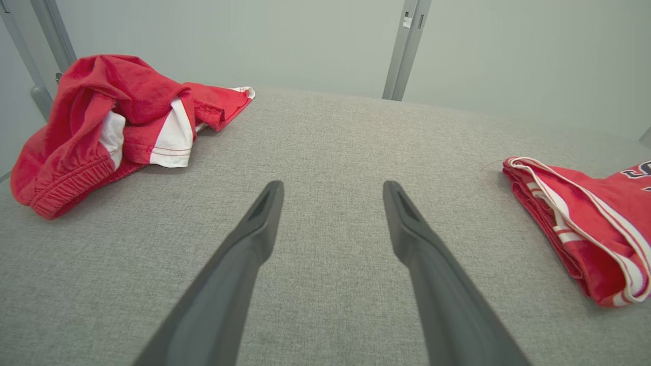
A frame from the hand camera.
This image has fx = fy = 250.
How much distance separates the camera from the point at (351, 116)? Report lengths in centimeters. 38.3 cm
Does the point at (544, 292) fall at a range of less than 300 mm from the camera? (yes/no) yes
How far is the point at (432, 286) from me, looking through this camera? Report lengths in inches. 2.5 in
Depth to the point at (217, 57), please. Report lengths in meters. 0.741 m
